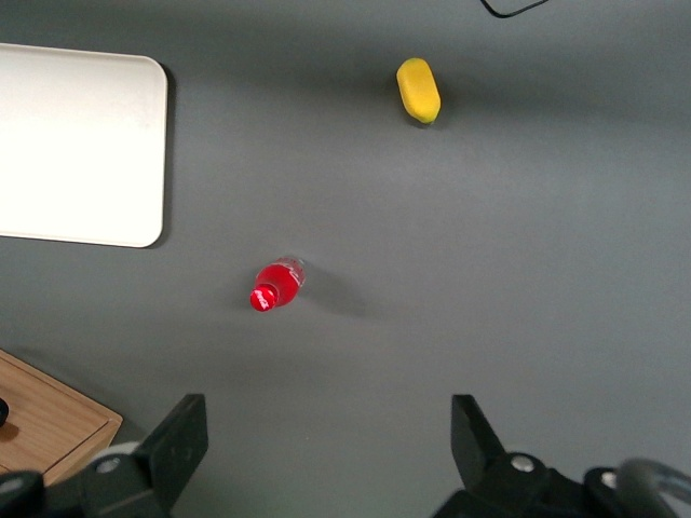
How far back from the lens is the point at <168, 139> (centimetres)?
60.0
Give the depth of the cabinet at <42, 432> relative to the camera. Give it in centimetres.
54.5
I want to know how far the cabinet at <42, 432> is from the point at <174, 492>. Give it in centimetres.
57.9
Depth estimate for the point at <315, 137>, please. Give it in centimetres.
60.3
how far away is the point at <261, 109> from the point at <432, 108>
Give it in centimetres.
24.1
